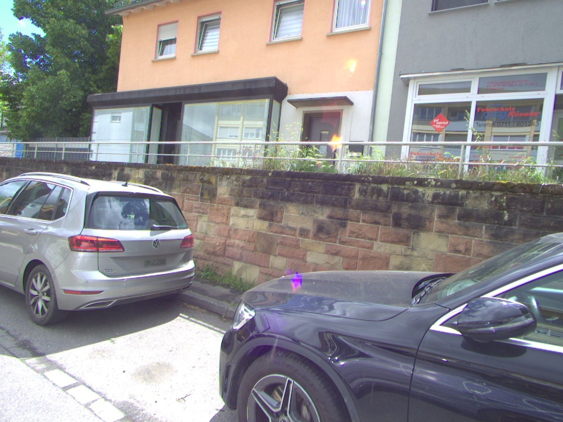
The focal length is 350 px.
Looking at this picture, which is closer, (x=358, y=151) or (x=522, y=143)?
(x=522, y=143)

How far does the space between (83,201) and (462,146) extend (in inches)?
169

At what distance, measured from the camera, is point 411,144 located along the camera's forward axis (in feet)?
14.1

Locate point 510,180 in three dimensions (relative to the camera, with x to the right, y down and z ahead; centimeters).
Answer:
(259, -33, 379)

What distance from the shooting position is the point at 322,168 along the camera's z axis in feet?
17.0

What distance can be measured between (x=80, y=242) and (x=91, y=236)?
5.1 inches

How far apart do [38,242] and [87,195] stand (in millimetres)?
735

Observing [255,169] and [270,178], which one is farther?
[255,169]

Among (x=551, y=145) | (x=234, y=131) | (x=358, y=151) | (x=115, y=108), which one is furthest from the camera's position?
(x=115, y=108)

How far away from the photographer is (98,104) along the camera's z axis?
1373cm

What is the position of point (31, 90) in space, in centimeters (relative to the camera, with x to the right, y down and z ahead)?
(-989, -458, 1453)

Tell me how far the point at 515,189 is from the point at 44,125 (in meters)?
17.4

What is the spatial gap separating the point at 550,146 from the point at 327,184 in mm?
2566

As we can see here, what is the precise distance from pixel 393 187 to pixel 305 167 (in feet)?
5.01

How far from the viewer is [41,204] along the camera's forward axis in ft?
13.6

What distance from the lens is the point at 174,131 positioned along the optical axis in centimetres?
1288

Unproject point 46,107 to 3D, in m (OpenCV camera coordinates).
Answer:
(-9.32, -3.95, 14.53)

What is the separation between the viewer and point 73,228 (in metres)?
3.70

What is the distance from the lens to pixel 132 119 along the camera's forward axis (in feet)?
41.9

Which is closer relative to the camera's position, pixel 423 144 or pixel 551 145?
pixel 551 145

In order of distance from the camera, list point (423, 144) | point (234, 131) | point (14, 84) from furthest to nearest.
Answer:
point (14, 84), point (234, 131), point (423, 144)

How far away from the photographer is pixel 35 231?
162 inches

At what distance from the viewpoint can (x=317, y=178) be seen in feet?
15.9
